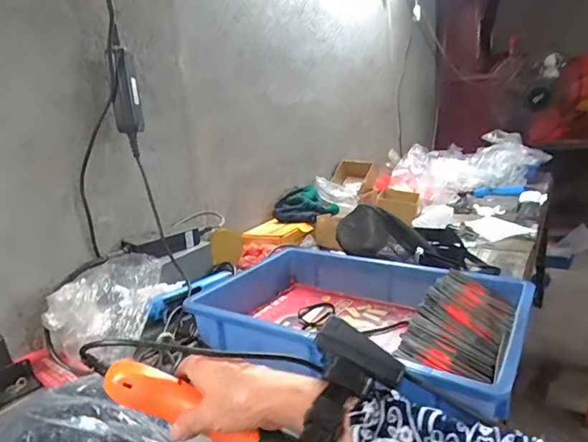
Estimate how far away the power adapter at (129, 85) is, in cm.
67.0
